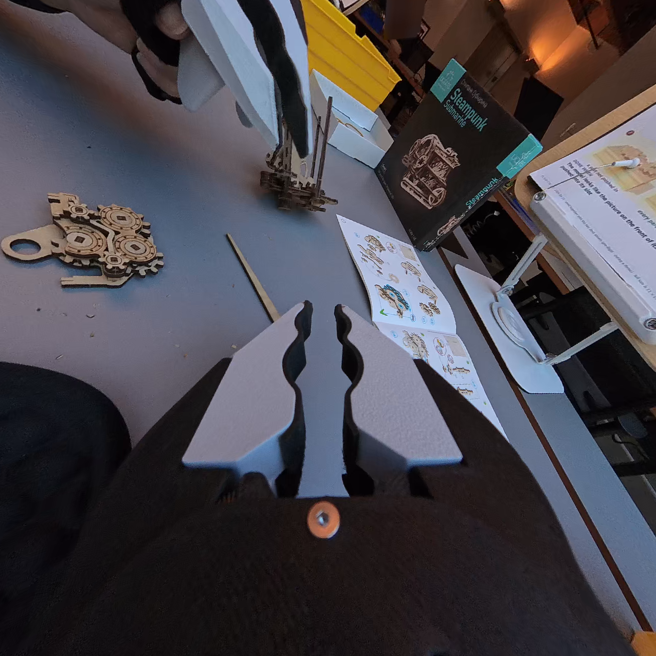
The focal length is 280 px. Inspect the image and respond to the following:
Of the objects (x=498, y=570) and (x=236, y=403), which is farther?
(x=236, y=403)

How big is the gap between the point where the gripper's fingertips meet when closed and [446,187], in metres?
0.325

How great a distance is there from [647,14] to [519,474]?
299.48 inches

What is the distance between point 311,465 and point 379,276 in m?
0.203

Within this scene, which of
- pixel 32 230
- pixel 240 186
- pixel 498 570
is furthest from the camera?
pixel 240 186

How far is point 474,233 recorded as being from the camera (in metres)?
1.757

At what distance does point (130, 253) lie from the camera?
0.497ft

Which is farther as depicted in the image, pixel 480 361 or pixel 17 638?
pixel 480 361

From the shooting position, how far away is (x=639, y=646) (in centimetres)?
21.6

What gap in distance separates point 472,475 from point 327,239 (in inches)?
10.49

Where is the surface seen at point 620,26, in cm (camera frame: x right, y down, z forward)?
(460.5, -474.5, 432.6)

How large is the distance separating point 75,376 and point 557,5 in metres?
8.471

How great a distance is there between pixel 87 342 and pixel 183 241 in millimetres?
91

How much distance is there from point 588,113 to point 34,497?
5.955m

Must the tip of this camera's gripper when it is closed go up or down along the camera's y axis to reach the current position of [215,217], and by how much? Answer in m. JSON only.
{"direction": "up", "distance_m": 0.075}

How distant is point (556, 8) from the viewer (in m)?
4.866

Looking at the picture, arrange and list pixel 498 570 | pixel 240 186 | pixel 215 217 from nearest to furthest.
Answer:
pixel 498 570 → pixel 215 217 → pixel 240 186

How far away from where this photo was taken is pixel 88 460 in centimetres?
9.8

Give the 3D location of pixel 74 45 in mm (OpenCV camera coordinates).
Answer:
(-215, -240, 234)

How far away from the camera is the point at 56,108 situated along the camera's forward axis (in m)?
0.189

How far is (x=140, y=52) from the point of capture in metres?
0.179

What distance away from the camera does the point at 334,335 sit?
22.4cm

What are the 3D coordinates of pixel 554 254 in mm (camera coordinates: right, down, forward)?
(1322, -429, 1605)

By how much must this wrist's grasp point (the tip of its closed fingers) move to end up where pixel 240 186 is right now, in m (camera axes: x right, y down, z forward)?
(-0.081, -0.119, 0.105)

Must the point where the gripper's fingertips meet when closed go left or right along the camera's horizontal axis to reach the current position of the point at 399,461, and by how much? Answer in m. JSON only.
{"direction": "right", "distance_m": 0.018}

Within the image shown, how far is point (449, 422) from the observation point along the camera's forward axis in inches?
2.86

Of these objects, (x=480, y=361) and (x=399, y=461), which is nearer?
(x=399, y=461)
